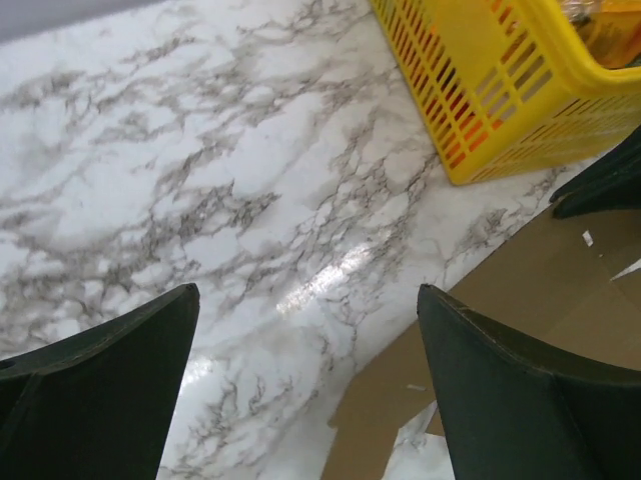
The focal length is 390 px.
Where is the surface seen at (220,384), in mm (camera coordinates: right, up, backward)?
(-101, -137, -384)

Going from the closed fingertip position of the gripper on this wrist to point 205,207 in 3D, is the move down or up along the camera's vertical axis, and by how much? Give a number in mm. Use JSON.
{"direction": "up", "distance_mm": 61}

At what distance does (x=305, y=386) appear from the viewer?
0.400 metres

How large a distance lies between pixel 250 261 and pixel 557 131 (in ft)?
1.161

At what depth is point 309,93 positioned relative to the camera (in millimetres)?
530

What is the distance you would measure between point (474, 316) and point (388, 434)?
323 mm

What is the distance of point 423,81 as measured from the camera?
0.522 meters

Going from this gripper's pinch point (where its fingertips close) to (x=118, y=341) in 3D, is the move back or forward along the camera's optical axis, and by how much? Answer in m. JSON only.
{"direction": "back", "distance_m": 0.057}

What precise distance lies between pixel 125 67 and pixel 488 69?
0.425m

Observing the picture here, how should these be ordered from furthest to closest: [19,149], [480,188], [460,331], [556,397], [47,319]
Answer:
1. [480,188]
2. [19,149]
3. [47,319]
4. [460,331]
5. [556,397]

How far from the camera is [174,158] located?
0.456m

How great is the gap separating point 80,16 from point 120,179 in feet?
0.790

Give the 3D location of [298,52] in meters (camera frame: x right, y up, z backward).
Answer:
(-0.034, 0.272, -0.552)

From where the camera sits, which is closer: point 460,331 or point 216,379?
point 460,331

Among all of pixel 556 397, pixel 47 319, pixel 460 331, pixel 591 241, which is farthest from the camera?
pixel 47 319

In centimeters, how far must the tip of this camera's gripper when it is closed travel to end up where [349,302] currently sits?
29.7

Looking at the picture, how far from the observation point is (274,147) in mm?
489

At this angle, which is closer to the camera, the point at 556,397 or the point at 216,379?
the point at 556,397

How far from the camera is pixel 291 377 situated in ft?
1.313

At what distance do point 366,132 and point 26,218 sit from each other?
1.325ft

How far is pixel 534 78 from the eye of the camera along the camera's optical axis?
0.346 m

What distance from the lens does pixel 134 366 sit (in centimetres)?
10.0

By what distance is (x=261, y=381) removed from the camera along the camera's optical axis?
1.289ft

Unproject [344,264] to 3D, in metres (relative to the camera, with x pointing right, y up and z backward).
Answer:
(0.024, -0.023, -0.455)

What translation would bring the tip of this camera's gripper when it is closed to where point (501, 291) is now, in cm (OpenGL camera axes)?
(11.4, -1.0, -8.7)

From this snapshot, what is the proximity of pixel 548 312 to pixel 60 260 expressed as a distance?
433 mm

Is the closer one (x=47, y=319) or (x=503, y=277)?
(x=503, y=277)
